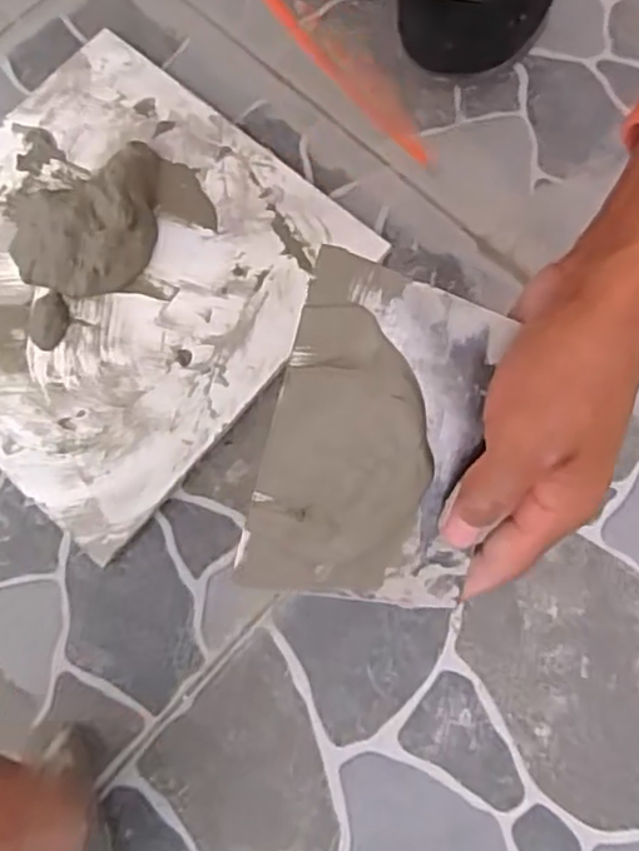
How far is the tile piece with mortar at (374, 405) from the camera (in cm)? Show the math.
Endpoints: (421, 281), (344, 597)
Actual size: about 13.0 cm
Size in the image = sqrt((421 - 344)^2 + (597 - 281)^2) = 325 px
Focal length: about 780 px
Distance from the camera = focal length * actual size / size in the image = 780 * 13.0 / 325 = 31.2 cm
